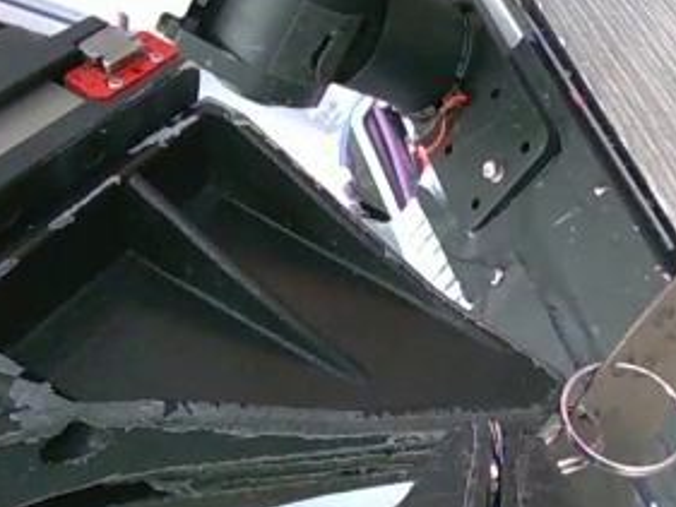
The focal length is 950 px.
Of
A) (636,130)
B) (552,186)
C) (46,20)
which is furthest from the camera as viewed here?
(46,20)

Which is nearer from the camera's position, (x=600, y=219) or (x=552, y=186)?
(x=600, y=219)

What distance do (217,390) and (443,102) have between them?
36.8cm

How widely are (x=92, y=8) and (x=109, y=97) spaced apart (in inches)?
26.72

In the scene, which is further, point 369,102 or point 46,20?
point 46,20

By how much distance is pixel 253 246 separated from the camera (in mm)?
170

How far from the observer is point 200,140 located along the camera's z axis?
170 mm

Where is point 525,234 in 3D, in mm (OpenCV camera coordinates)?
(90, -9, 448)

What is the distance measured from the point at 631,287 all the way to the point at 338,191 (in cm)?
23.6

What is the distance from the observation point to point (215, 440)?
14.0 centimetres

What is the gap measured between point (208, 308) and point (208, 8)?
28.7 centimetres

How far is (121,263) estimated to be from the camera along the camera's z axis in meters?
0.16

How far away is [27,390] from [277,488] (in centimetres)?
4.3

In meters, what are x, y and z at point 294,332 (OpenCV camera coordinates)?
(-0.007, 0.013, 0.156)

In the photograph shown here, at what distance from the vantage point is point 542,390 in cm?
16.0

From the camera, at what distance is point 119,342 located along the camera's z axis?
153 mm

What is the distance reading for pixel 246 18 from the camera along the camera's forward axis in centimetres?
41.9

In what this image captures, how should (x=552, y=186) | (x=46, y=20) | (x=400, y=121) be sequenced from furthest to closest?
(x=46, y=20) > (x=400, y=121) > (x=552, y=186)

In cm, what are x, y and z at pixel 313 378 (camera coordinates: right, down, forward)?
(-0.4, 2.0, 15.4)

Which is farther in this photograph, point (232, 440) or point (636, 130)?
point (636, 130)

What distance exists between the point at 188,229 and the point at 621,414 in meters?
0.08

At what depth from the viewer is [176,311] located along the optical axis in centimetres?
15.9

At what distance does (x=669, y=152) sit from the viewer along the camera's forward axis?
15.34 inches
